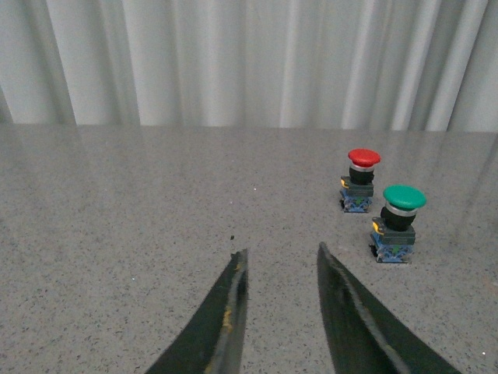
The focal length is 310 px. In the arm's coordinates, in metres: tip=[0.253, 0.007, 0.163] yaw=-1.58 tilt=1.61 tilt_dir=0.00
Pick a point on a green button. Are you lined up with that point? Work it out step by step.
Green button: at (401, 196)
Spot straight below the gripper: below the picture
Error right in the picture ≈ 0.138 m
Error up in the picture ≈ 0.179 m
Picture right, in the arm's axes = (cos(yaw), sin(yaw)) = (cos(-1.58), sin(-1.58)) = (-0.009, -1.000)
Picture up, in the arm's axes = (-sin(yaw), cos(yaw)) = (1.000, -0.009)
Move = error right × picture right + error up × picture up = 0.138 × (-0.009, -1.000) + 0.179 × (1.000, -0.009) = (0.178, -0.140) m
New position = tip + move = (0.253, 0.007) + (0.178, -0.140) = (0.431, -0.133) m
Length of the move = √(0.178² + (-0.140)²) = 0.226 m
Lined up (within 0.02 m)? 0.226 ≥ 0.02, so no
